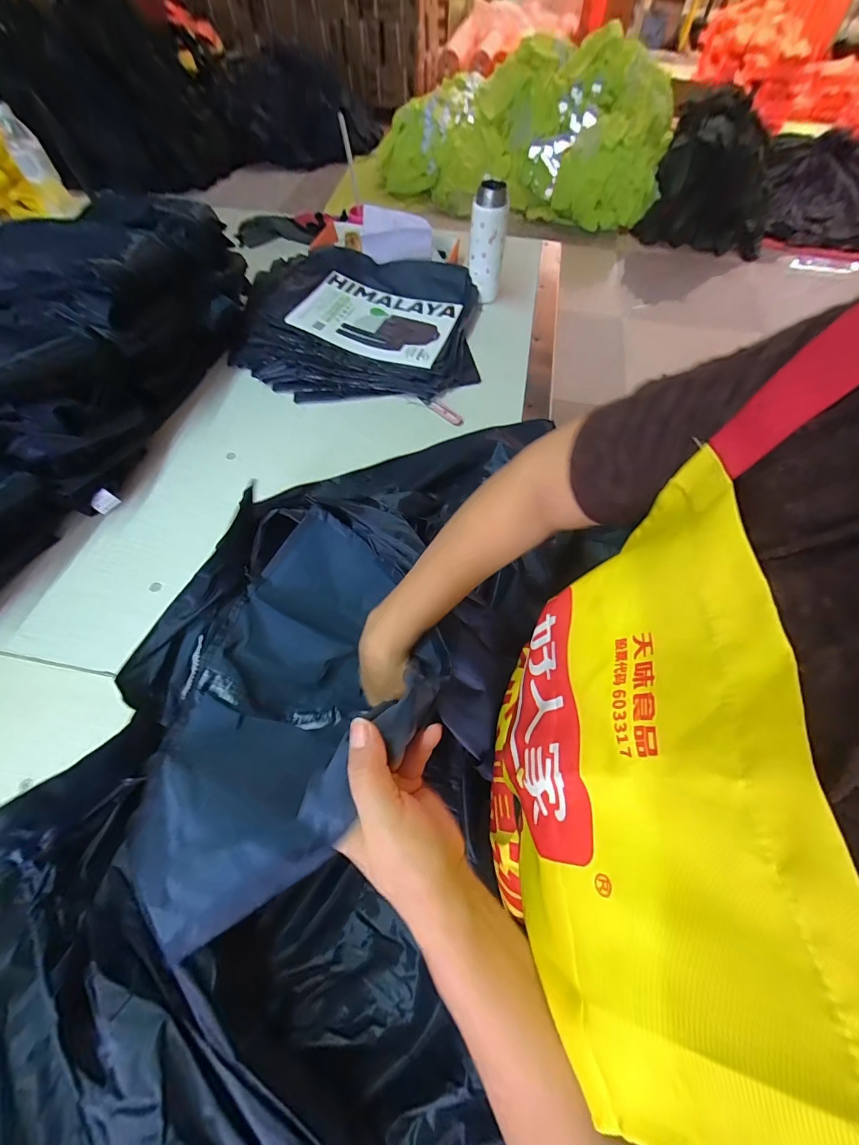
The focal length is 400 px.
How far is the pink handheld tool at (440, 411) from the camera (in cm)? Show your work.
Edges: (420, 399), (460, 426)
True size across the view ~ 8.6 cm
Size in pixels = sqrt((460 - 420)**2 + (426 - 399)**2) = 48 px
Distance from the camera = focal length * true size / size in pixels = 400 * 8.6 / 48 = 71.7 cm
